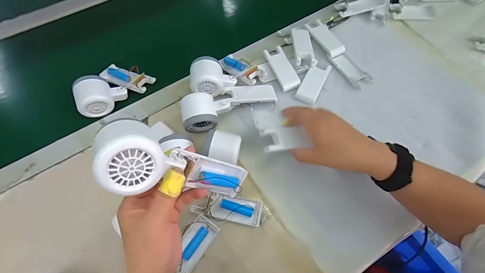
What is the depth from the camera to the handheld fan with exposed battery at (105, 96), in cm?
49.8
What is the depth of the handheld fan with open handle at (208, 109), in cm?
47.1
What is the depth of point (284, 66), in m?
0.519
